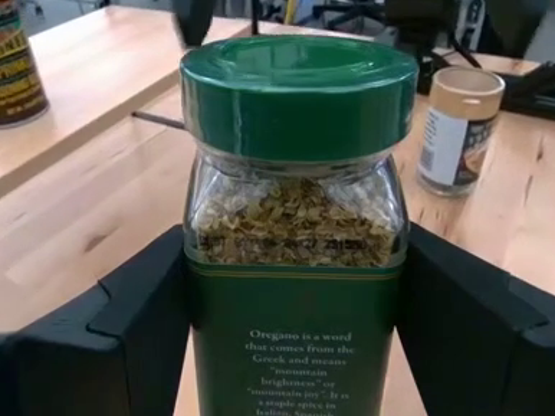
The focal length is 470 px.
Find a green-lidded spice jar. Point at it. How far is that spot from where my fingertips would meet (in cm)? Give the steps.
Where the fingertips would meet: at (283, 244), depth ~ 11.0 cm
Green-lidded spice jar: at (298, 101), depth ~ 6.9 cm
Ahead = object depth - fingertip depth = 6.9 - 11.0 = -4.1 cm
Right of the fingertips ~ -0.1 cm
Down from the fingertips ~ -2.8 cm
Distance = sqrt(ahead**2 + right**2 + down**2) = sqrt((-4.1)**2 + (-0.1)**2 + (-2.8)**2) = 5.0 cm
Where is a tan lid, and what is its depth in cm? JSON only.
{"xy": [468, 88], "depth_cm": 42.5}
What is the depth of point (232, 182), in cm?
8.1
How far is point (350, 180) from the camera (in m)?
0.08
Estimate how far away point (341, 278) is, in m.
0.08
